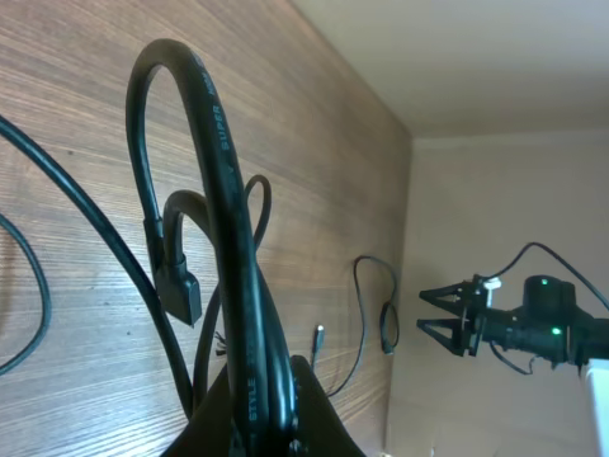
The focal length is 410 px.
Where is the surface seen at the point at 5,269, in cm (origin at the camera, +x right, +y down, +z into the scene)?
(-20.5, 2.8, 26.4)

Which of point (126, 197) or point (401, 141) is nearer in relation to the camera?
point (126, 197)

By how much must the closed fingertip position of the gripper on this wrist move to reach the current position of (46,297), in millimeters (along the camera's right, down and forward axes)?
(-181, 17, 192)

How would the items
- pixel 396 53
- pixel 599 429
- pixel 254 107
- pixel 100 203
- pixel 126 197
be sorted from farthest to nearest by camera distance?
pixel 396 53
pixel 599 429
pixel 254 107
pixel 126 197
pixel 100 203

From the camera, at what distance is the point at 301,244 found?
2.015 feet

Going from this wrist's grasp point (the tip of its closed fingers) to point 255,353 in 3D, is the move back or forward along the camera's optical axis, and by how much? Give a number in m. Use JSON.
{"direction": "back", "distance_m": 0.028}

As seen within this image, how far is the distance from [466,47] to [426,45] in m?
0.059

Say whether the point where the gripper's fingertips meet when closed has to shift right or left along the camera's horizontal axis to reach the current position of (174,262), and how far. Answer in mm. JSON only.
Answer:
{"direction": "left", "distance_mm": 39}

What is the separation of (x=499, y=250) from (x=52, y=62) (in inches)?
36.88

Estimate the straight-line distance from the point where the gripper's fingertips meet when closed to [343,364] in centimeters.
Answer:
72.2

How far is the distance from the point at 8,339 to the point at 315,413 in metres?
0.293

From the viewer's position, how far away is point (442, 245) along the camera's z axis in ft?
3.353

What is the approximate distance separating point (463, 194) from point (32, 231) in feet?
3.075

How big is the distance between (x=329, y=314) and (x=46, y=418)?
1.573 feet

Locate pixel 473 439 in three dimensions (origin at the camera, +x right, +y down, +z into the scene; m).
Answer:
(0.376, 0.473, 0.945)

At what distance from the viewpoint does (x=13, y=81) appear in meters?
0.262

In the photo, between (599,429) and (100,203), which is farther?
(599,429)

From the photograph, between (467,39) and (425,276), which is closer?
(467,39)

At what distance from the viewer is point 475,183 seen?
1007 mm

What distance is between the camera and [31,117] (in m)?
0.274

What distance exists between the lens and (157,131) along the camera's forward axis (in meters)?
0.371

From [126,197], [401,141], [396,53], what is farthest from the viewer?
[401,141]

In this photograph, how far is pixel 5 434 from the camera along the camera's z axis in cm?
26.9

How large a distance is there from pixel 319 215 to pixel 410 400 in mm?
610

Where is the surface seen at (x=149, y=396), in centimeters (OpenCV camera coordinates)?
(-14.8, 16.0, 37.9)

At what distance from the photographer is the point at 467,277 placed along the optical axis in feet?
3.239

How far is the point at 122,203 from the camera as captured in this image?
342 mm
